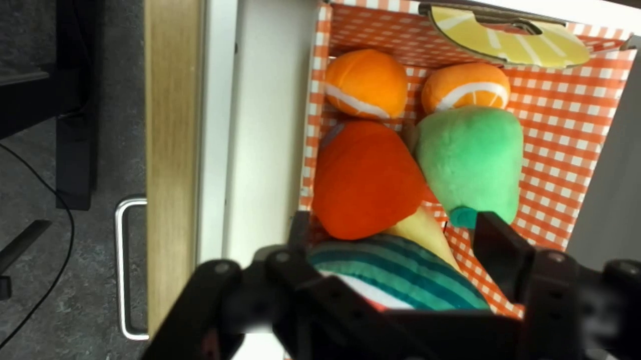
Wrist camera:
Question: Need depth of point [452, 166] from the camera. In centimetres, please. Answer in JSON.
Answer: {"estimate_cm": 20.7}

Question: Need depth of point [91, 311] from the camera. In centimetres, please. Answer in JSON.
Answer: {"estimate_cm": 104.9}

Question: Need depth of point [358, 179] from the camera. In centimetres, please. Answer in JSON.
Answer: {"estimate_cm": 21.7}

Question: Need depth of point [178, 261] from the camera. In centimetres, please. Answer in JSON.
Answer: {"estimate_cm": 15.8}

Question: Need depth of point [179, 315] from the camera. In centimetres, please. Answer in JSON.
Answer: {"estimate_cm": 9.2}

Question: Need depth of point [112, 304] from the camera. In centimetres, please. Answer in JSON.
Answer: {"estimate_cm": 106.0}

